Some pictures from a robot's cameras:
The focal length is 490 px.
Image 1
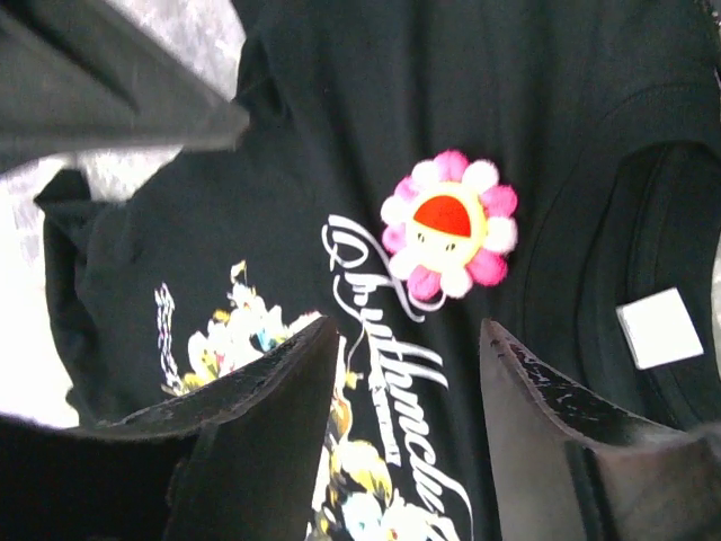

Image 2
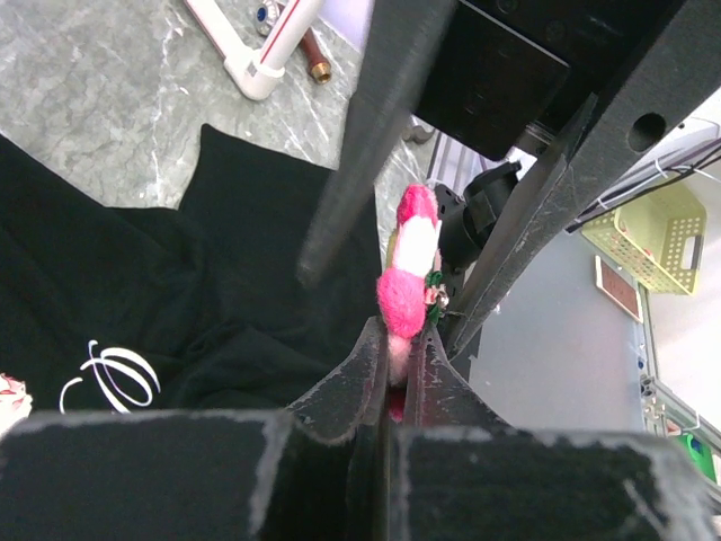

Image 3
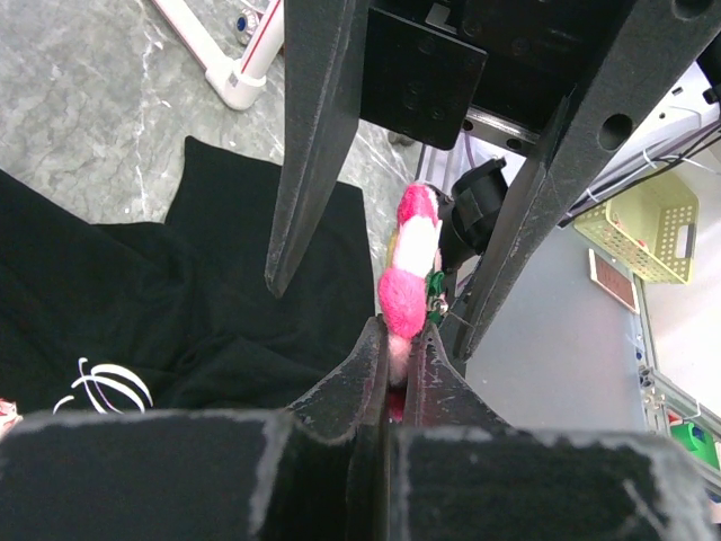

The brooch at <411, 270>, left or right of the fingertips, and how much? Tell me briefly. Roughly 2 millimeters to the right for the brooch at <411, 270>.
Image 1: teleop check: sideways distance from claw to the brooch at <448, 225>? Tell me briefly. 14 millimeters to the right, roughly.
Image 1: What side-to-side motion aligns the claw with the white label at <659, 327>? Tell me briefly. Looks like 98 millimeters to the right.
